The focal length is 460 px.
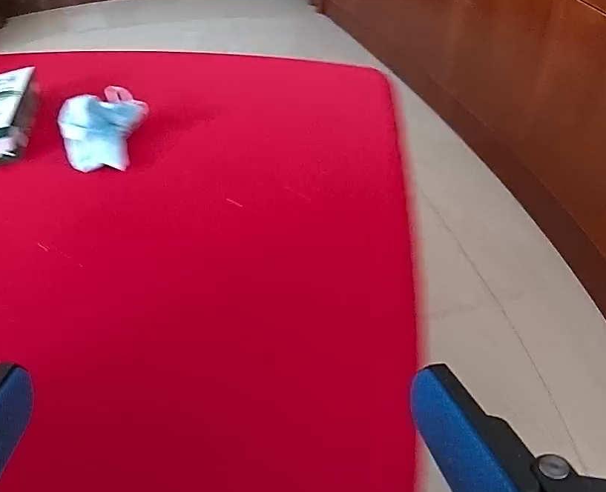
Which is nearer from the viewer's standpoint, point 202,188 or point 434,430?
point 434,430

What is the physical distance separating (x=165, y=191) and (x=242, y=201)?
5.5cm

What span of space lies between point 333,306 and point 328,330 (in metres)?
0.02

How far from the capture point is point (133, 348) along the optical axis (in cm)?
21.2

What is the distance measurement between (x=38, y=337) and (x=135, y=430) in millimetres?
78

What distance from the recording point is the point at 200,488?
0.17 meters

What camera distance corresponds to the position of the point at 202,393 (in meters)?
0.20

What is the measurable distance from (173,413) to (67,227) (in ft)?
0.49

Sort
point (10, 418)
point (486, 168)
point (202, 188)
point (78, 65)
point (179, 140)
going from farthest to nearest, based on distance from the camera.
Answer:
point (486, 168), point (78, 65), point (179, 140), point (202, 188), point (10, 418)

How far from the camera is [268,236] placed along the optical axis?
0.916 feet

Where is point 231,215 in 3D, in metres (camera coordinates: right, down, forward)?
(-0.046, -0.019, 0.290)

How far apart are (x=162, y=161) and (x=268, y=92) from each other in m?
0.14

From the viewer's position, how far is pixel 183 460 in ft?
0.58

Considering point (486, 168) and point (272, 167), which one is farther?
point (486, 168)

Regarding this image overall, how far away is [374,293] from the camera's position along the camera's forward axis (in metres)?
0.26

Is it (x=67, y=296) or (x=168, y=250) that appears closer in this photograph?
(x=67, y=296)

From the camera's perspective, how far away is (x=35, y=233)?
0.855 feet

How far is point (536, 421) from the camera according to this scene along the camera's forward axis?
69.3 cm

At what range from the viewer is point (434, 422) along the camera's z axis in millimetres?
101

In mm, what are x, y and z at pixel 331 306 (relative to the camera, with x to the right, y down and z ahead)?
(16, 32, 245)

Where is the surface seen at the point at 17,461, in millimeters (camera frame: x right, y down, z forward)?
(-124, 101, 159)

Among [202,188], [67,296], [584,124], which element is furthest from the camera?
[584,124]

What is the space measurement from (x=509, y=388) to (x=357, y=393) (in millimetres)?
664
